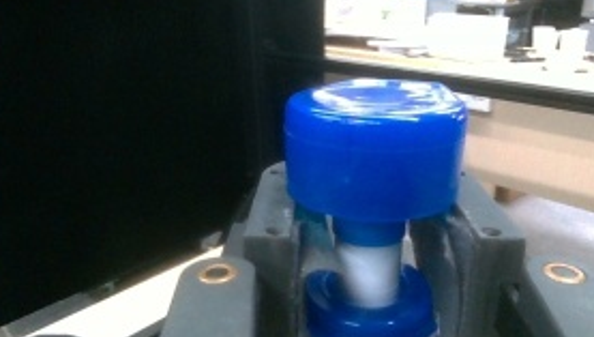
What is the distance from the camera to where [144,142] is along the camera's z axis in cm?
139.7

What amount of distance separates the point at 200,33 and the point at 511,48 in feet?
3.567

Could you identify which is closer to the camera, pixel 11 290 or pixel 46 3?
pixel 46 3

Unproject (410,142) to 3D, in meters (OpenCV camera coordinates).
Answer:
(0.018, -0.004, 0.074)

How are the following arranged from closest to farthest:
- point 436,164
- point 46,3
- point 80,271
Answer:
1. point 436,164
2. point 46,3
3. point 80,271

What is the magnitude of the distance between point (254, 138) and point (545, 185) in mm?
938

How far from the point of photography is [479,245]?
0.076m

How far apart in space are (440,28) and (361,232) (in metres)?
1.650

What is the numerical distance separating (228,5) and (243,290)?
1.486m

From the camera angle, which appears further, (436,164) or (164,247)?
(164,247)

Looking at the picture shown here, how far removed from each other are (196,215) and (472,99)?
0.992 m

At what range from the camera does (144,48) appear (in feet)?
4.330

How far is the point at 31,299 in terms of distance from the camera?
130.6cm

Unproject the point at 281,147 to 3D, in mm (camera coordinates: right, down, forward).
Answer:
(-50, -75, 1623)

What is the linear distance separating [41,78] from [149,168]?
385 mm

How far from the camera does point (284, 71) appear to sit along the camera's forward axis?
147.8cm

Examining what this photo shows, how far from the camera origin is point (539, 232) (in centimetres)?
184.4

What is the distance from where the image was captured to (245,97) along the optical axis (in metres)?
1.526

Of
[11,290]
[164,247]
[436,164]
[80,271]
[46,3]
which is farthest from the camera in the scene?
[164,247]

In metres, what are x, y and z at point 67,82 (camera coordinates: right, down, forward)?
(-0.584, -0.219, 1.213)

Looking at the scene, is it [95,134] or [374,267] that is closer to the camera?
[374,267]

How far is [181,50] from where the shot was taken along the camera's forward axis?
1389 mm

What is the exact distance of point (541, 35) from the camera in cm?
163.1
